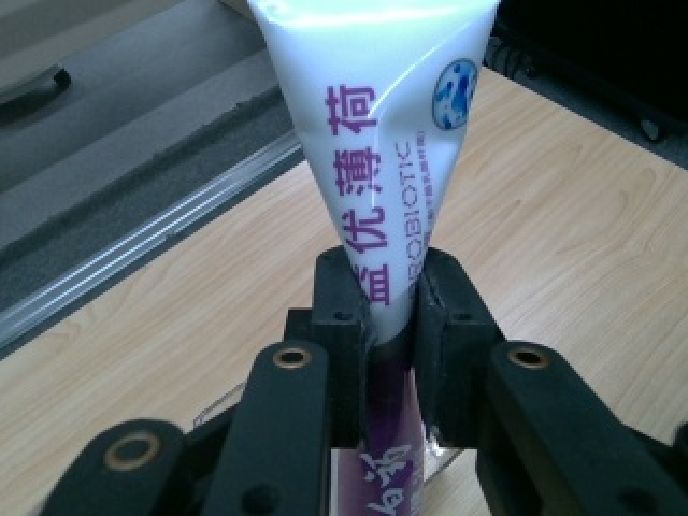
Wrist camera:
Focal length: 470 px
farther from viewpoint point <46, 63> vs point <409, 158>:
point <46, 63>
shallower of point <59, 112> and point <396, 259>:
point <396, 259>
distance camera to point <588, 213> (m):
0.413
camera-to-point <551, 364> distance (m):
0.071
